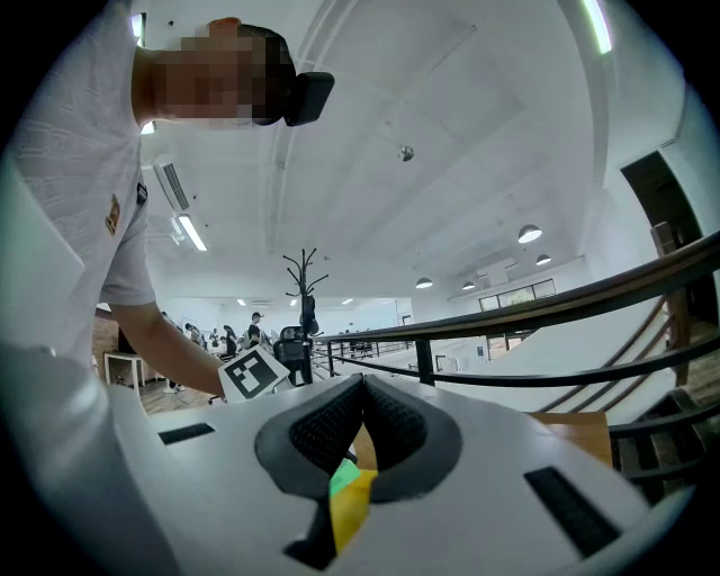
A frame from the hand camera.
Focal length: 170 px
Input: distance from the spot at (417, 255) to the spot at (267, 199), in metres?
Output: 5.0
Input: If I'm looking through this camera, how far away is the spot at (225, 234), in metres?
Output: 3.4
Input: At what distance from the camera does the spot at (261, 249) appear, in metres?
Output: 4.3
Input: Say which is nearer to the lens: the spot at (267, 199) or the spot at (417, 255).
Output: spot at (267, 199)
Input: What distance is there between the spot at (392, 163) and the spot at (462, 293), in metres?
Output: 6.1
Input: how far away is the spot at (462, 293) from the camera in this shot
Report lengths in metres.
Output: 6.8
